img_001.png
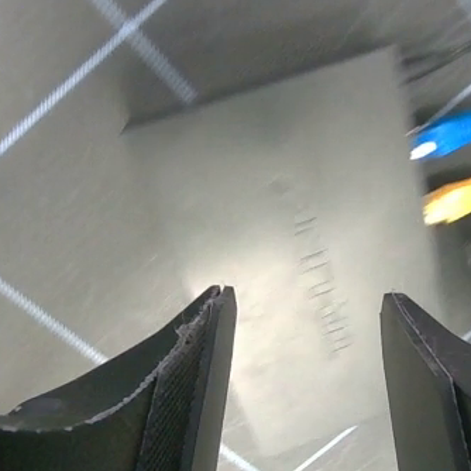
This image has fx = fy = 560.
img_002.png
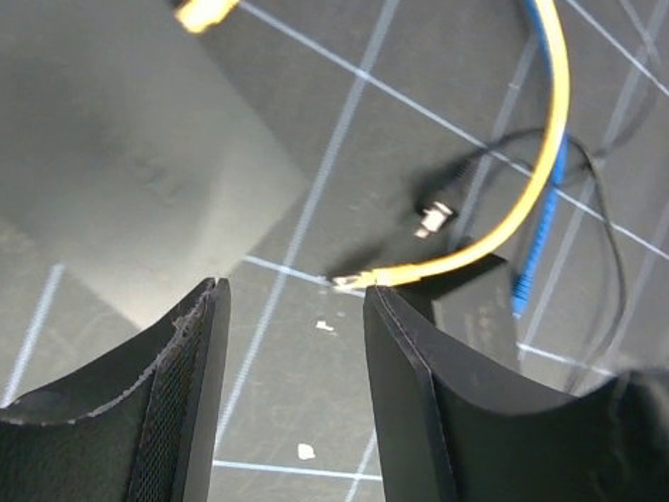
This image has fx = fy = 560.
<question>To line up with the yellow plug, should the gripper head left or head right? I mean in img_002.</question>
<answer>left</answer>
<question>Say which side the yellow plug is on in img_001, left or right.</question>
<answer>right</answer>
